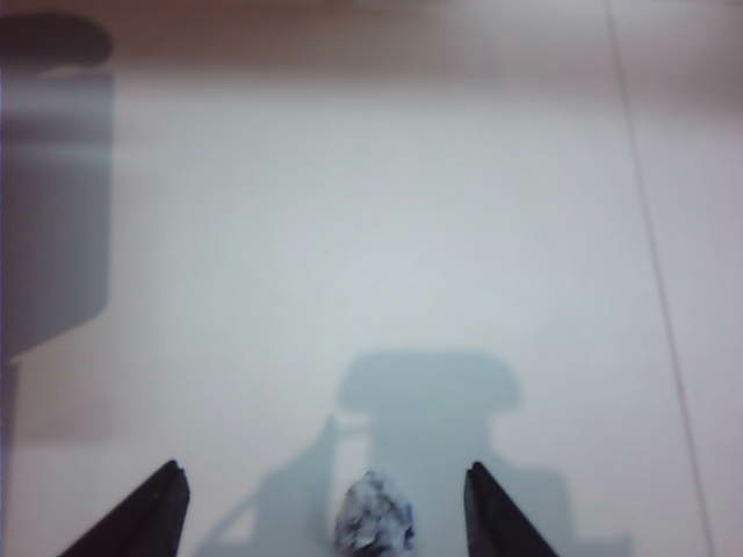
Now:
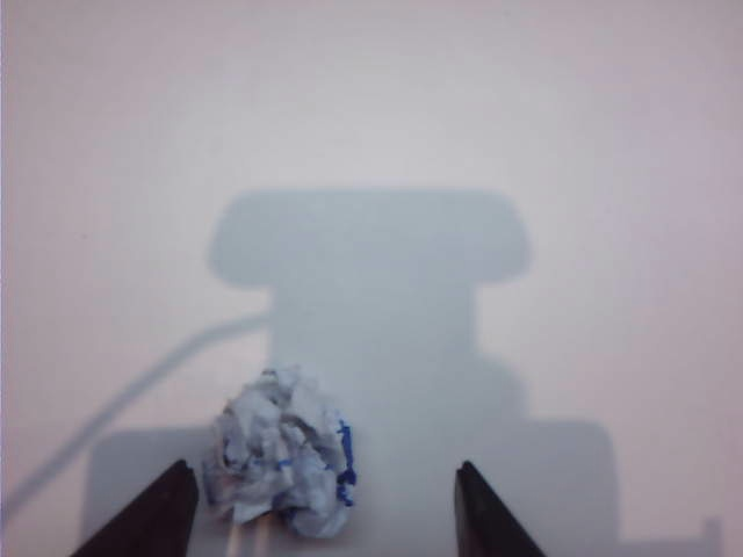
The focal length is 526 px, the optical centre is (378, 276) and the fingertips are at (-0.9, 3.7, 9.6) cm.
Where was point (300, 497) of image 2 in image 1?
[386, 539]
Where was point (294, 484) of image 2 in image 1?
[384, 530]
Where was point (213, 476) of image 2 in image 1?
[342, 527]
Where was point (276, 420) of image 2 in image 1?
[376, 496]
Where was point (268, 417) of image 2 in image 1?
[372, 494]
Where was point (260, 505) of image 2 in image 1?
[369, 538]
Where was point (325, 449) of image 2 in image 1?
[399, 515]
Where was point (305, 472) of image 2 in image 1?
[389, 526]
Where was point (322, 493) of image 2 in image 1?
[397, 538]
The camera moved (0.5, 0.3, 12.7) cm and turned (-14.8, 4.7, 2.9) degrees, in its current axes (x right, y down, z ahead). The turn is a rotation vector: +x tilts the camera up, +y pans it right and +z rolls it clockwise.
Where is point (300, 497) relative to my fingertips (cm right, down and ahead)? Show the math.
Same point in image 1: (386, 539)
Lens distortion: small
Without the rotation = (386, 539) rotated by (14.8, -4.7, -2.9) degrees = (353, 386)
Parallax in y = 386 - 497 = -111 px
Pixels from centre = 386 - 276 = 110 px
Depth = (focal length * move down - pixels from centre * move ahead) / parallax = (526 * 0.3 - 110 * 12.7) / (-111) = (157.8 - 1397) / (-111) = -1239.2 / (-111) = 11.2 cm
Right of the camera = (x - centre x) * depth / focal length = (300 - 378) * 11.2 / 526 = -1.7 cm
Down from the camera = (y - centre y) * depth / focal length = (497 - 276) * 11.2 / 526 = 4.7 cm
Offset = (right, down, depth) - fingertips = (-1.7, 4.7, 11.2) - (-0.9, 3.7, 9.6) = (-0.8, 1.0, 1.6) cm
Would closing now pinch that exact spot? maybe
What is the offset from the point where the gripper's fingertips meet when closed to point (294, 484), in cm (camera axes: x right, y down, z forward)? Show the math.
Same point in image 1: (384, 530)
Lens distortion: small
Without the rotation = (384, 530) rotated by (14.8, -4.7, -2.9) degrees = (350, 379)
Parallax in y = 379 - 484 = -105 px
Pixels from centre = 379 - 276 = 103 px
Depth = (focal length * move down - pixels from centre * move ahead) / parallax = (526 * 0.3 - 103 * 12.7) / (-105) = (157.8 - 1308.1) / (-105) = -1150.3 / (-105) = 11.0 cm
Right of the camera = (x - centre x) * depth / focal length = (294 - 378) * 11.0 / 526 = -1.8 cm
Down from the camera = (y - centre y) * depth / focal length = (484 - 276) * 11.0 / 526 = 4.3 cm
Offset = (right, down, depth) - fingertips = (-1.8, 4.3, 11.0) - (-0.9, 3.7, 9.6) = (-0.9, 0.6, 1.4) cm
Would closing now pinch that exact spot? maybe
